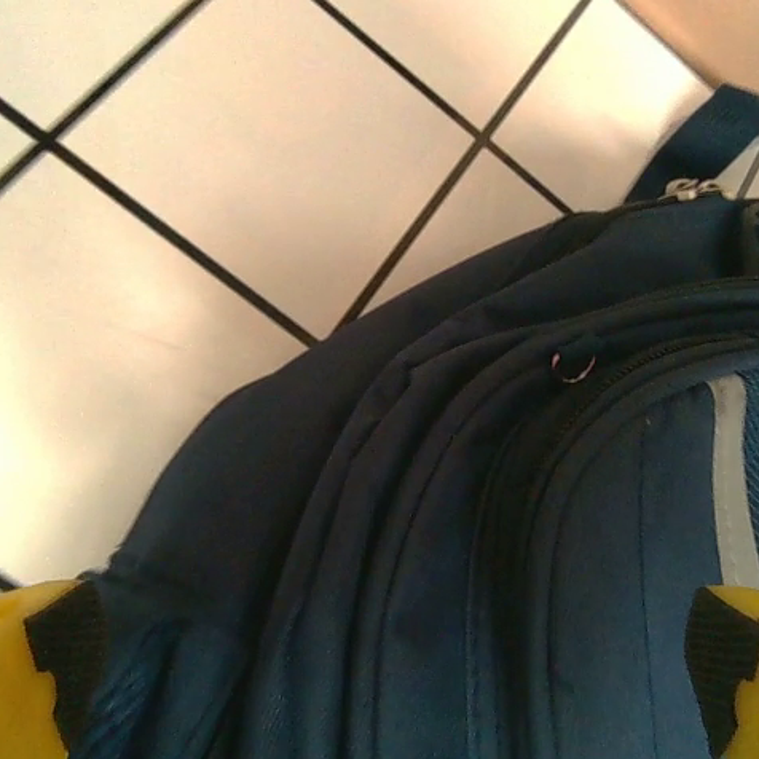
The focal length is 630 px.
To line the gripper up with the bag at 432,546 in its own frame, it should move 0.9 cm to the right and 2.6 cm down.
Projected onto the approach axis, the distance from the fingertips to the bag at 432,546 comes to 4.6 cm.
